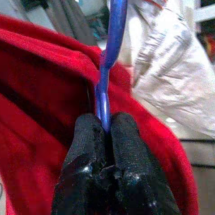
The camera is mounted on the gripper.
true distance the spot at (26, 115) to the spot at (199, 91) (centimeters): 48.6
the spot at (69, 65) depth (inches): 3.8
